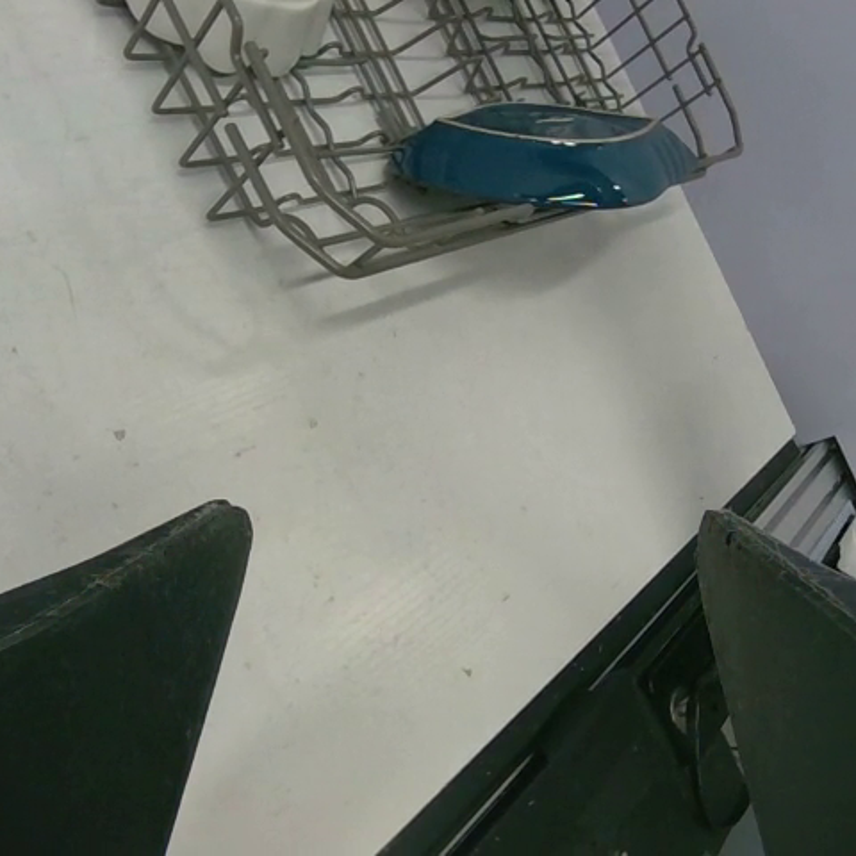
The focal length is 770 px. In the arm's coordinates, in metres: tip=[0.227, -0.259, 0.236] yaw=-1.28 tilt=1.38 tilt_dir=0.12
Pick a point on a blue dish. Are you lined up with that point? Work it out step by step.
Blue dish: pixel (553, 156)
Going straight down, the gripper lands at: (109, 653)
Gap right in the image ≈ 0.154 m
Gap up in the image ≈ 0.285 m
Image right, in the arm's axes = (cos(yaw), sin(yaw)) = (cos(-1.28), sin(-1.28)) = (0.287, -0.958)
Image up, in the arm's axes = (-sin(yaw), cos(yaw)) = (0.958, 0.287)
Move = gap right × image right + gap up × image up = 0.154 × (0.287, -0.958) + 0.285 × (0.958, 0.287) = (0.317, -0.066) m
Target = tip + move = (0.227, -0.259) + (0.317, -0.066) = (0.544, -0.325) m
Distance to move = √(0.317² + (-0.066)²) = 0.324 m
Lined up (within 0.02 m)? 0.324 ≥ 0.02, so no
